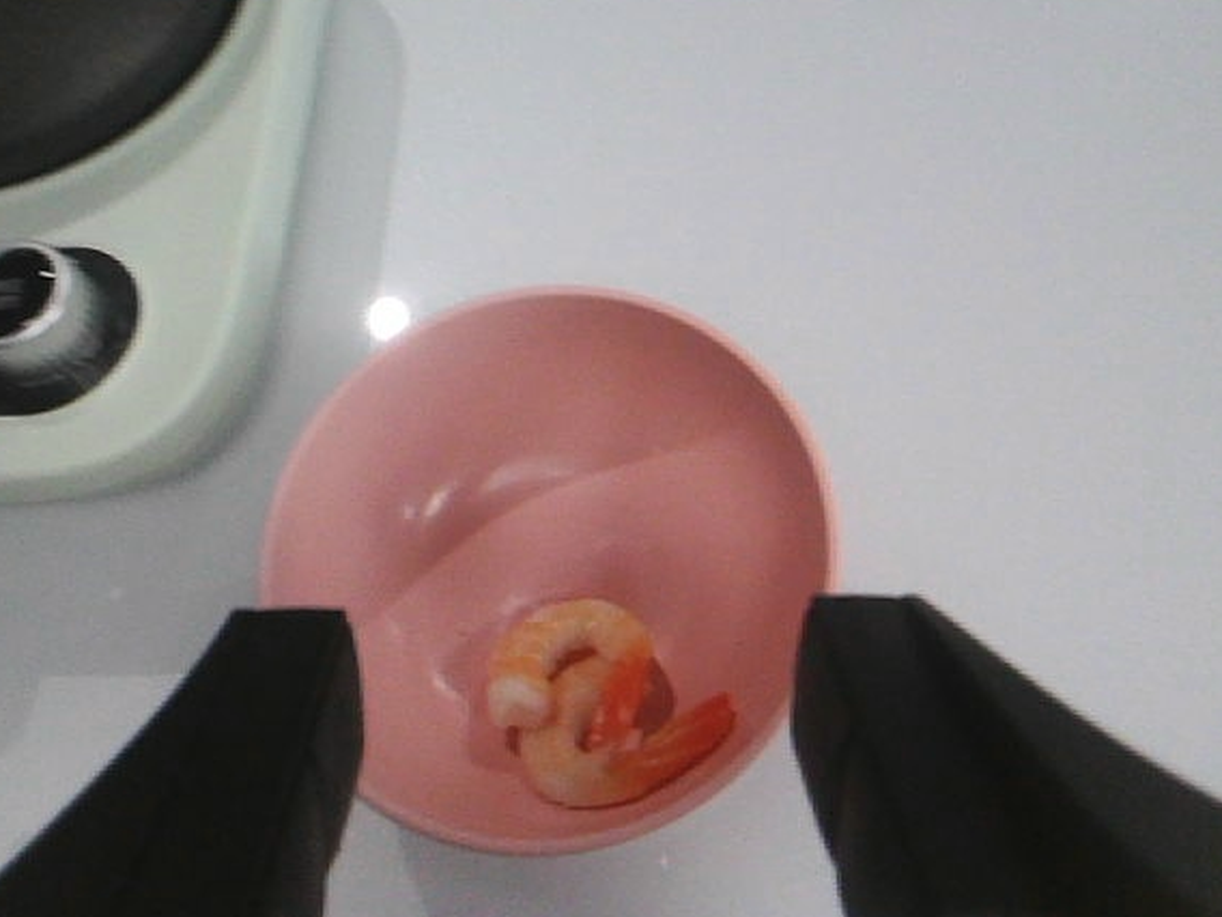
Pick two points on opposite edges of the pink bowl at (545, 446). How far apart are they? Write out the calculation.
Physical size ≈ 12.8 cm
Edges: (437, 319), (683, 812)
Apparent size = √((683 − 437)² + (812 − 319)²) = 551 px
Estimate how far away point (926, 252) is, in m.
0.33
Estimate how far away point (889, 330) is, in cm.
32.2
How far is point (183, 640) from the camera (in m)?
0.30
